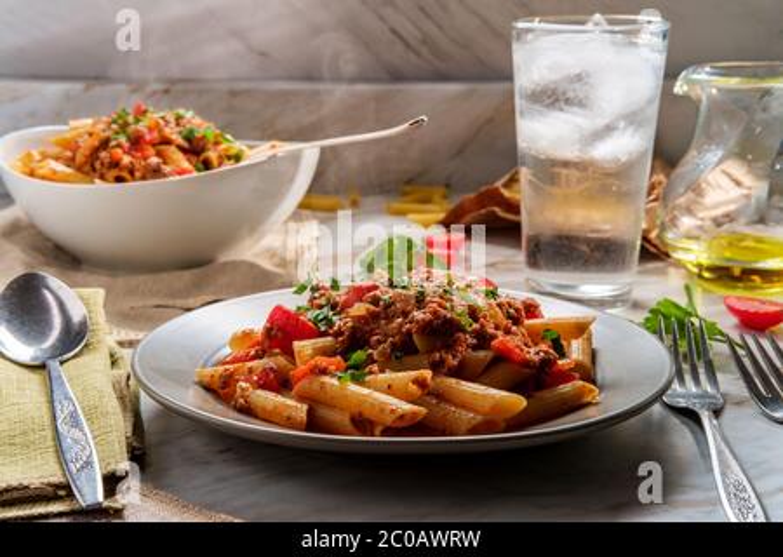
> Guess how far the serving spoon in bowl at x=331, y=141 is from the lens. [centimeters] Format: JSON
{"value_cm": 115.4}
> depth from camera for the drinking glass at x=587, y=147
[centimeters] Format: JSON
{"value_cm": 107.8}
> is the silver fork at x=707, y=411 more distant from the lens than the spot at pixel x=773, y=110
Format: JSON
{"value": false}
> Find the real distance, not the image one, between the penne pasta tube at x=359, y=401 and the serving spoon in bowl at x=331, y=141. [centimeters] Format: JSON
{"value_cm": 34.7}
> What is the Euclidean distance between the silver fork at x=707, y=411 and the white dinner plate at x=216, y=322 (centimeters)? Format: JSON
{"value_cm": 24.7}
